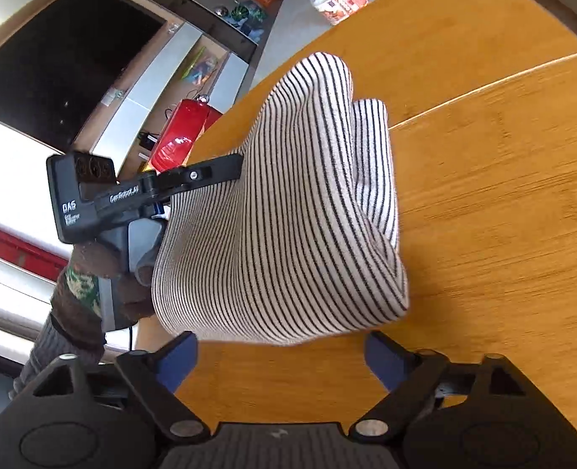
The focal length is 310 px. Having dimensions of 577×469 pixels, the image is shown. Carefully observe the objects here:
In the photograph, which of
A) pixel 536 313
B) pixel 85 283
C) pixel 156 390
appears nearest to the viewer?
pixel 156 390

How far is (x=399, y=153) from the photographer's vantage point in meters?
0.203

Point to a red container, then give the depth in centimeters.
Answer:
(183, 137), 81.7 centimeters

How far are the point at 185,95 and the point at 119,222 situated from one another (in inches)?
100.58

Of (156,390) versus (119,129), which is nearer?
(156,390)

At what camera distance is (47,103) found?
1.392m

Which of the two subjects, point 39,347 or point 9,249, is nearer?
point 39,347

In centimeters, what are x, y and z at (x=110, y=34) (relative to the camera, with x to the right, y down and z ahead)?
(-133.3, -158.8, 177.6)

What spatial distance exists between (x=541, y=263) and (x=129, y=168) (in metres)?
2.213

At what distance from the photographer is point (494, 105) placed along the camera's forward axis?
15.6 cm

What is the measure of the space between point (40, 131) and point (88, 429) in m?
2.016

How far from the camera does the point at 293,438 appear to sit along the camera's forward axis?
0.170ft

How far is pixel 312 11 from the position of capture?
87.7 cm

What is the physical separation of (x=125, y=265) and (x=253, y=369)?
14.8 centimetres

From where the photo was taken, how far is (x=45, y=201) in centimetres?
129.1

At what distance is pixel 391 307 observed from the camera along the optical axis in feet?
0.440

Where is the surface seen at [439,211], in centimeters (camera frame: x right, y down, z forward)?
(8.5, -1.4, 16.3)

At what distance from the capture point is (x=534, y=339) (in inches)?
3.86
